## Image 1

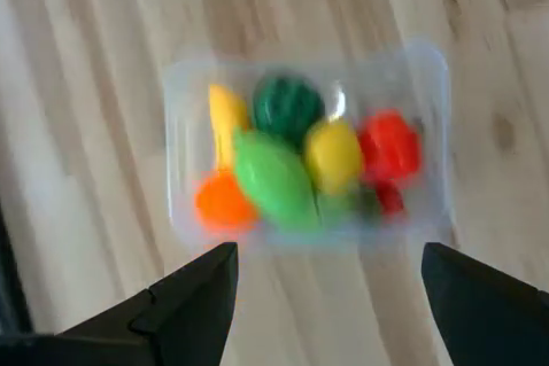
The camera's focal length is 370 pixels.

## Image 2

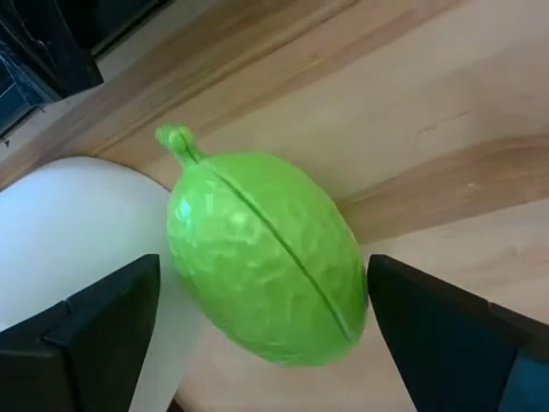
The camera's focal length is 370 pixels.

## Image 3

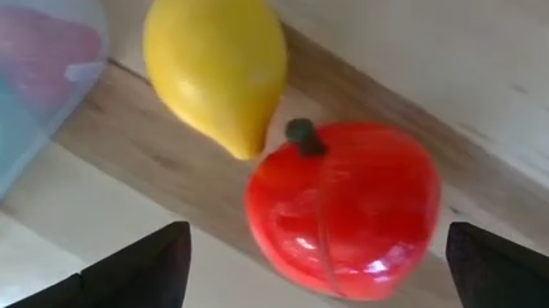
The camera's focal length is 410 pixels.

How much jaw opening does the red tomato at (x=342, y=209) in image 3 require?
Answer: 6 centimetres
